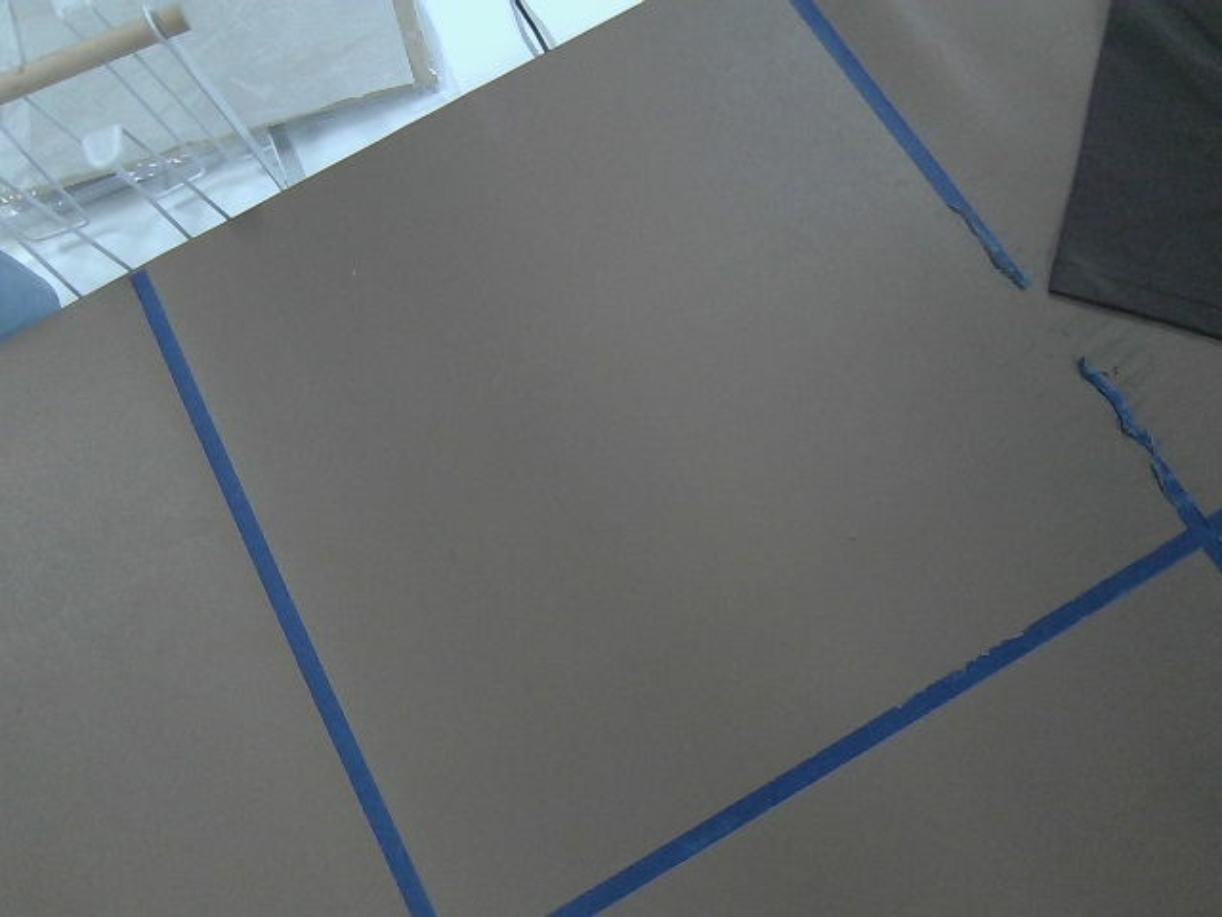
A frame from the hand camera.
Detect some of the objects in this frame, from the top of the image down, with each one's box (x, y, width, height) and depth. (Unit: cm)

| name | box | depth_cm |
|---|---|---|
| dark gray cloth | [1050, 0, 172, 338] | 46.1 |
| wooden dowel | [0, 4, 189, 101] | 43.7 |
| blue object | [0, 252, 59, 88] | 51.1 |
| blue tape | [1079, 357, 143, 214] | 42.3 |

